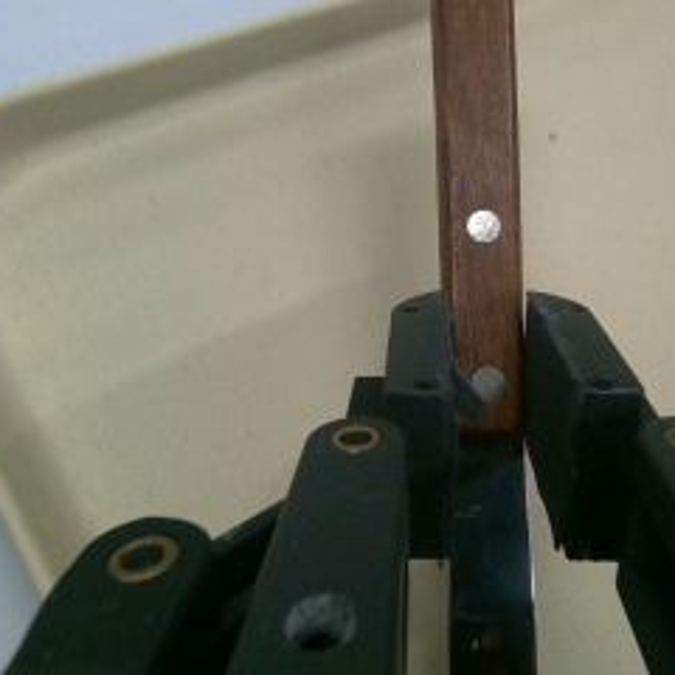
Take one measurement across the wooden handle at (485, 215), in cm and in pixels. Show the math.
Actual size ≈ 1.3 cm
Edge pixels: (439, 217), (517, 215)
Apparent size = √((517 − 439)² + (217 − 215)²) = 78 px
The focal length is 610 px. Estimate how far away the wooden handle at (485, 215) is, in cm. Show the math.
Distance = focal length × actual size ÷ apparent size = 610 × 1.3 ÷ 78 = 10.2 cm
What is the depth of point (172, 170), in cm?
13.5
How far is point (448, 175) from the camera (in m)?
0.10
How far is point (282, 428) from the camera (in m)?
0.12
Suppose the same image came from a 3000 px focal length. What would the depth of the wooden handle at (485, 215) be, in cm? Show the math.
Distance = focal length × actual size ÷ apparent size = 3000 × 1.3 ÷ 78 = 50.0 cm
